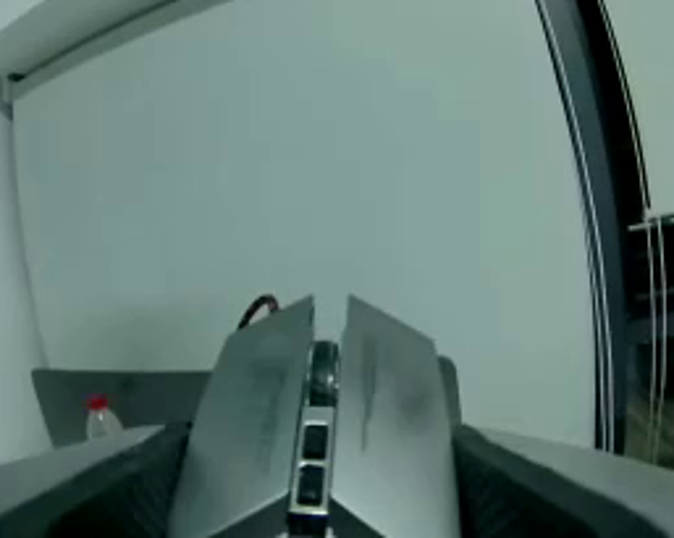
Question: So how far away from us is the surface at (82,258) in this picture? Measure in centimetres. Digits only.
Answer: 82.1

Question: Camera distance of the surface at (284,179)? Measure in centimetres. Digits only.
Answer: 69.3

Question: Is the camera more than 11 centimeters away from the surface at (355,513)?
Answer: No.

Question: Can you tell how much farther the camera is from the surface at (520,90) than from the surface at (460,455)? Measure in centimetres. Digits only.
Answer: 49.6

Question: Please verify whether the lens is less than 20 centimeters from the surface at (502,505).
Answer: Yes.

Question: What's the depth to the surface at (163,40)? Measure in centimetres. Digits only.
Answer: 70.9

